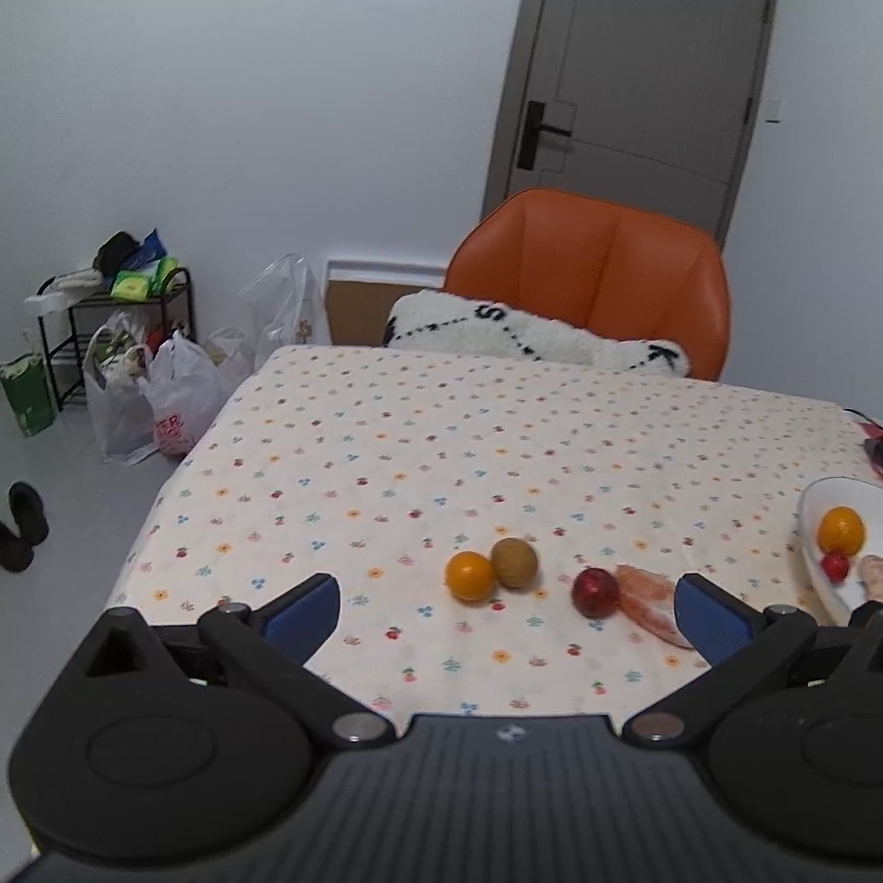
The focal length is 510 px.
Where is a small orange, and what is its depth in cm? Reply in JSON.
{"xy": [470, 575], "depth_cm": 24.5}
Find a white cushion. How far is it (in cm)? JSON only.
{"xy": [535, 336], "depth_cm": 75.8}
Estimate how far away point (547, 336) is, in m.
0.758
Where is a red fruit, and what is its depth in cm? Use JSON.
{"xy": [595, 592], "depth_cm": 25.1}
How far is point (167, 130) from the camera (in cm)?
113.4
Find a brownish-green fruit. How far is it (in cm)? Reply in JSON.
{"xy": [515, 561], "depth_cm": 25.8}
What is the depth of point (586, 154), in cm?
143.1
